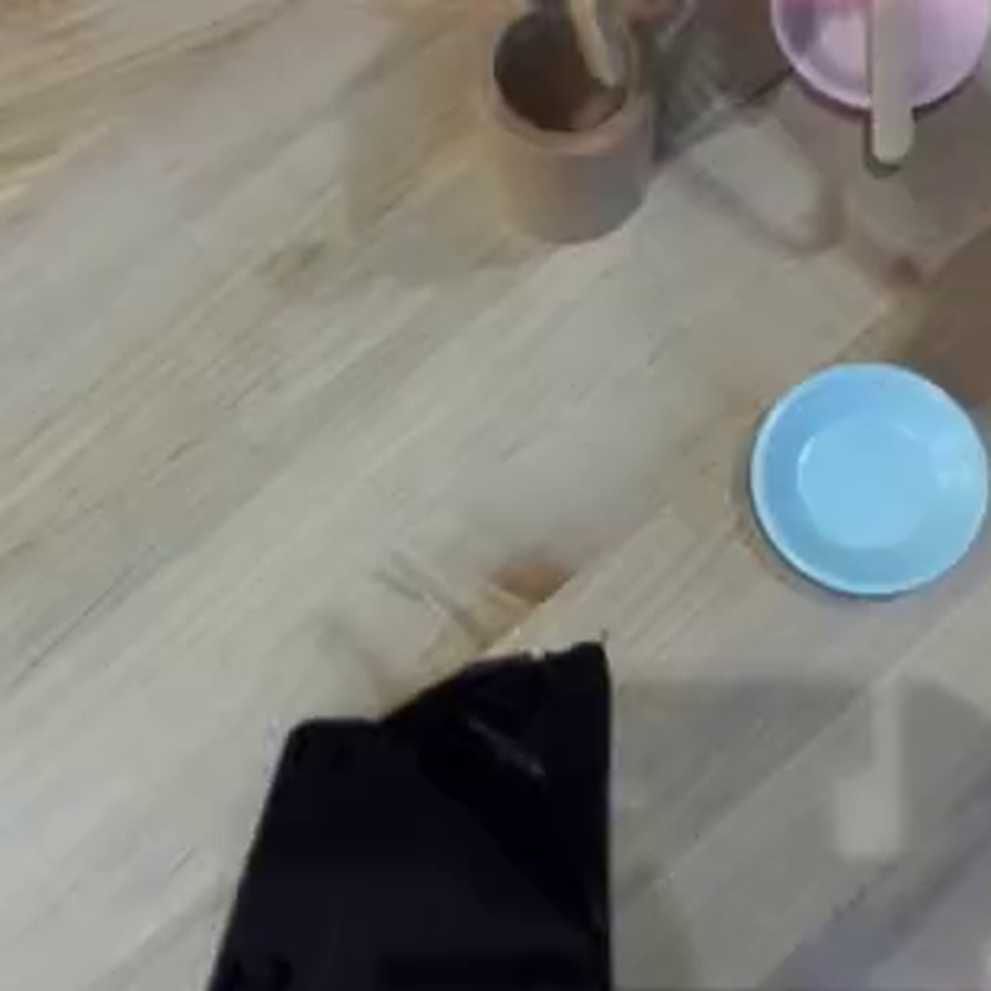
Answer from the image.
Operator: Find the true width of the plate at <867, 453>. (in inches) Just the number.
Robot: 3.1
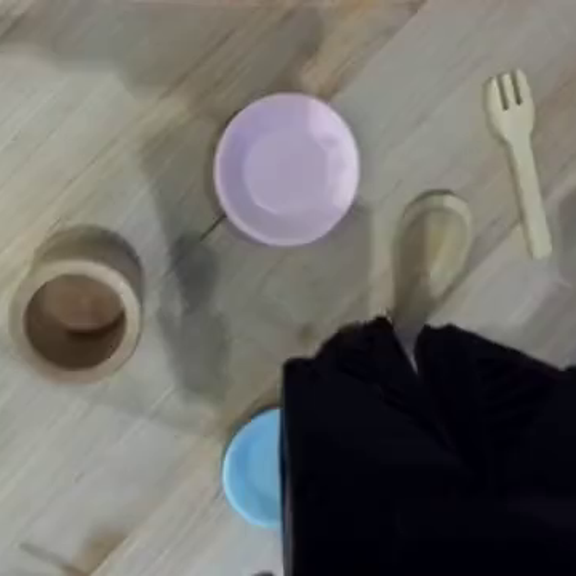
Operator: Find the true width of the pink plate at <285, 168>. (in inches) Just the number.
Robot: 3.1
